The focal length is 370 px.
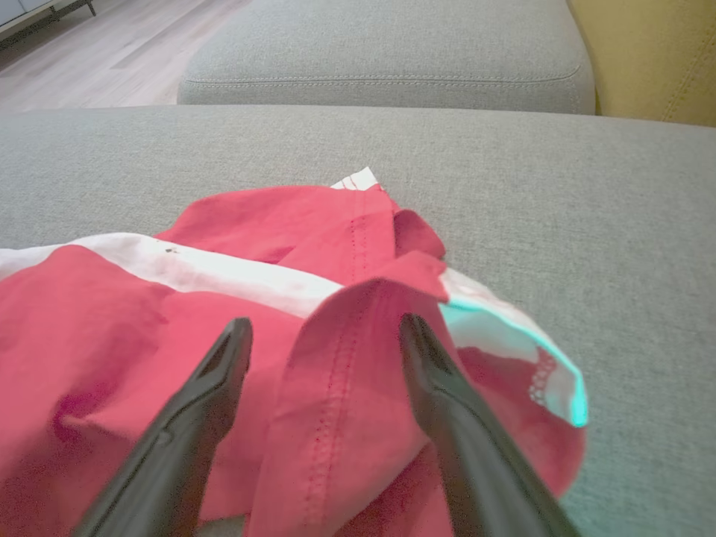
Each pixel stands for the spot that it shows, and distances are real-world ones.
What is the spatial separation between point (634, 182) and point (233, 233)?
0.748ft

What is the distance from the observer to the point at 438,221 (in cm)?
20.5

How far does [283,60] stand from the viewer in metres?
0.482

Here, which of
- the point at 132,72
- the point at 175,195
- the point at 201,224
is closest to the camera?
the point at 201,224

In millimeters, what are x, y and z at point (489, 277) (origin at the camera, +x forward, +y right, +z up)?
(178, 61, -4)

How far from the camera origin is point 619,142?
264 mm

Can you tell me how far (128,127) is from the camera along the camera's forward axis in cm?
33.2

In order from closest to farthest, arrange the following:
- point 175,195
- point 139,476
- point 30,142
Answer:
1. point 139,476
2. point 175,195
3. point 30,142

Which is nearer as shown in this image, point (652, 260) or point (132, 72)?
point (652, 260)

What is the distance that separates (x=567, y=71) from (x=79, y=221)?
508 millimetres

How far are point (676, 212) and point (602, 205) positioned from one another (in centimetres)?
3.7

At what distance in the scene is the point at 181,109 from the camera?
0.364 meters

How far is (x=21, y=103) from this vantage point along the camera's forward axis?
1393 mm

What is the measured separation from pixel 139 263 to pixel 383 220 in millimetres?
108

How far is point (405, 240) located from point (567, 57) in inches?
16.83

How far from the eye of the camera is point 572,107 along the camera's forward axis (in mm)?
448

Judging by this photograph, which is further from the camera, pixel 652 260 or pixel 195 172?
pixel 195 172

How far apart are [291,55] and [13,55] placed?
2468mm

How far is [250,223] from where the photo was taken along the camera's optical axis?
0.184 meters

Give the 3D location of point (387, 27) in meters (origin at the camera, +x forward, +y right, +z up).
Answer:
(0.488, 0.036, 0.303)

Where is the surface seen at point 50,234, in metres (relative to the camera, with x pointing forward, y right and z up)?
(0.221, -0.202, 0.023)

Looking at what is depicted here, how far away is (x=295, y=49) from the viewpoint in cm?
48.9
